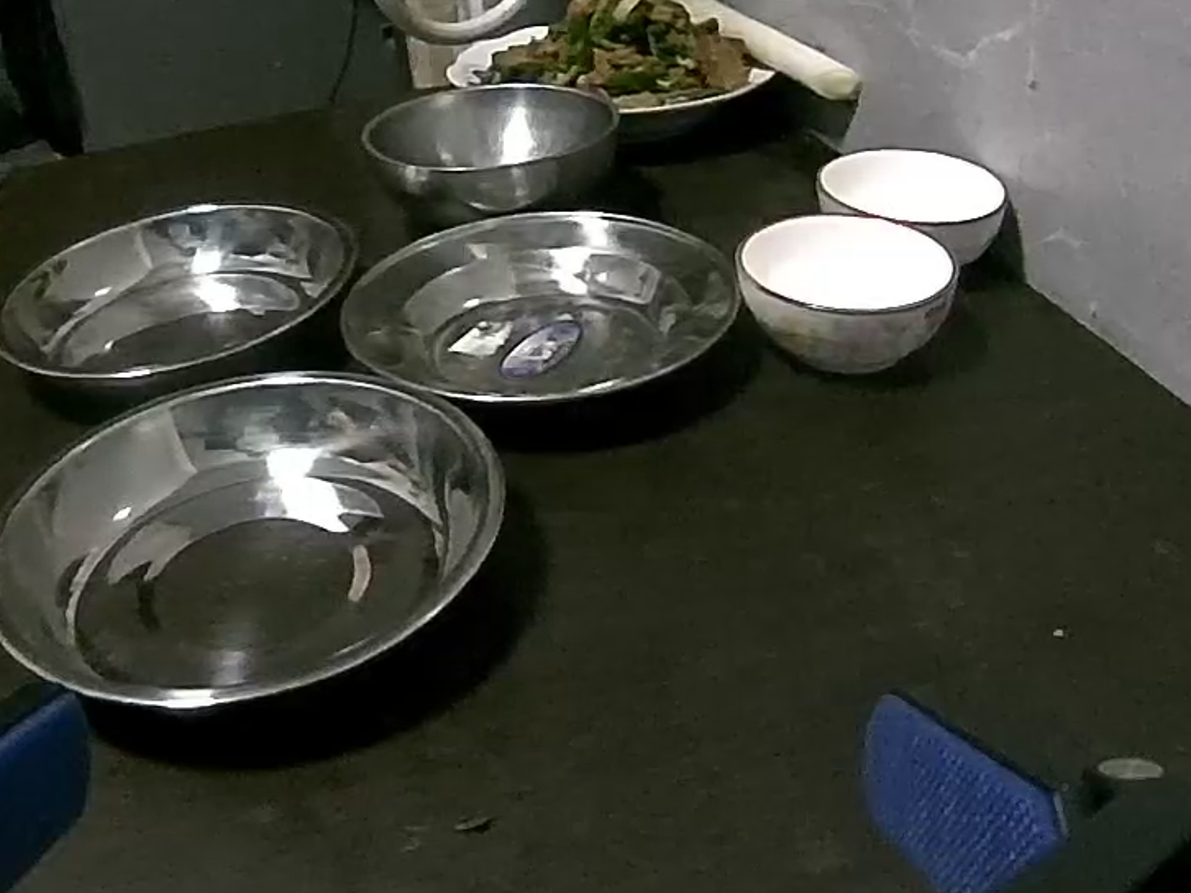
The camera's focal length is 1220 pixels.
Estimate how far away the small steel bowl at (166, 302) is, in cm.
54.6
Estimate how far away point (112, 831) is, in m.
0.30
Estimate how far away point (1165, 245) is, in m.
0.42
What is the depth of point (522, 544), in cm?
39.4
